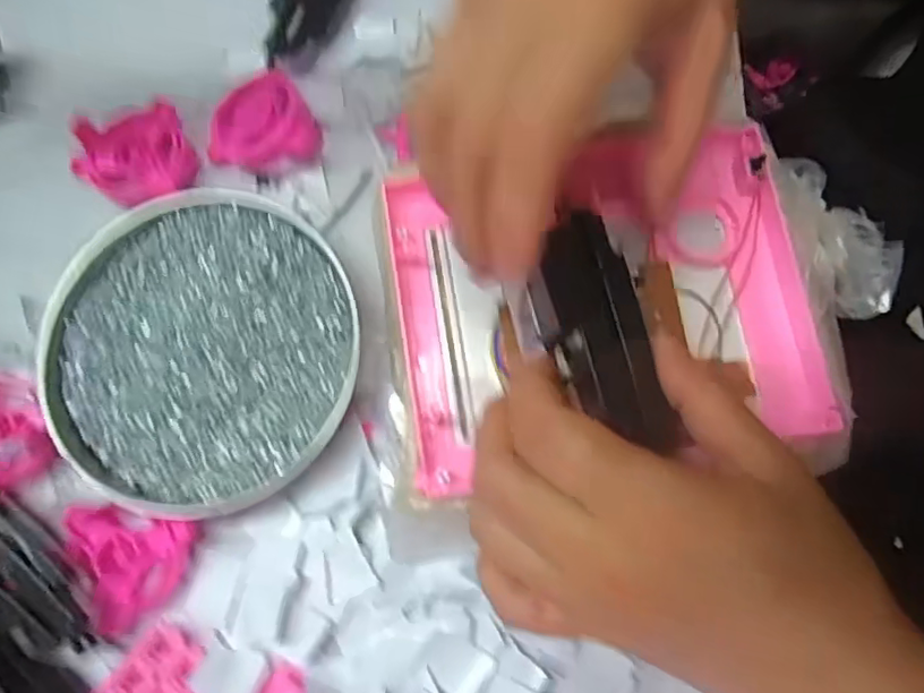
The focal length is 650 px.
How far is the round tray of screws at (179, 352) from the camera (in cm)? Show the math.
Edge pixels: (204, 187), (204, 519)
Physical size ≈ 14.6 cm
Size in pixels = 519 − 187 = 332 px
Depth = focal length × physical size / size in pixels = 650 × 14.6 / 332 = 28.6 cm
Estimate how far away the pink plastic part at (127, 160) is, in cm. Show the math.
Edge pixels: (70, 160), (200, 160)
Physical size ≈ 6.2 cm
Size in pixels = 200 − 70 = 130 px
Depth = focal length × physical size / size in pixels = 650 × 6.2 / 130 = 31.0 cm
